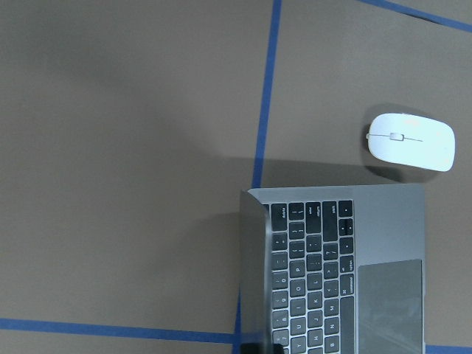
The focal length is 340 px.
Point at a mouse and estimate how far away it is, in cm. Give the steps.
Location: (407, 139)
Opposite edges: (368, 132), (455, 148)
Apparent span = √((455 − 368)² + (148 − 132)²) = 88 px
Physical span ≈ 10.8 cm
Depth = focal length × physical span / apparent span = 340 × 10.8 / 88 = 41.7 cm
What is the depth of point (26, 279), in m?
0.322
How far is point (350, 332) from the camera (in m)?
0.315
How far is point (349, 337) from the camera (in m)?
0.315
